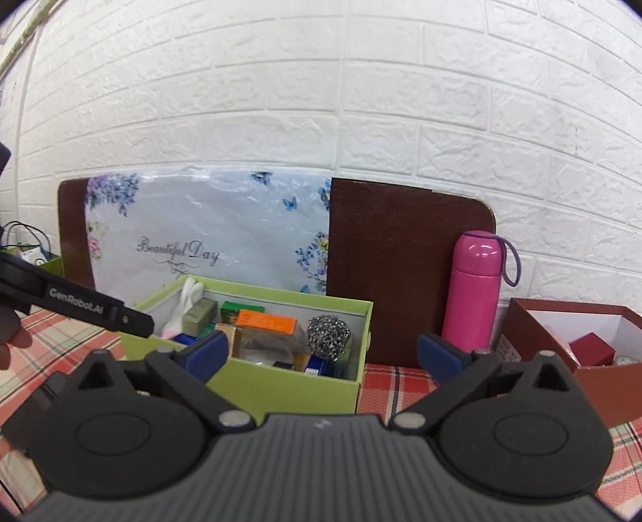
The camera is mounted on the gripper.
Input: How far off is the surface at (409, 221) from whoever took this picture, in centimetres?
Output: Around 35.2 cm.
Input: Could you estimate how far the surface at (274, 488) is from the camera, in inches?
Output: Around 1.5 in.
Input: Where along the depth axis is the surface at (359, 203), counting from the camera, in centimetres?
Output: Around 36.0 cm.
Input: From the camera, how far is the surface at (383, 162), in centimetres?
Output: Around 36.1 cm.
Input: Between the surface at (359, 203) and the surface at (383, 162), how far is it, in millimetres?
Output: Around 64 mm.
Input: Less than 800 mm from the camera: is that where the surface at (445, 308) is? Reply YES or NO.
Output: YES.
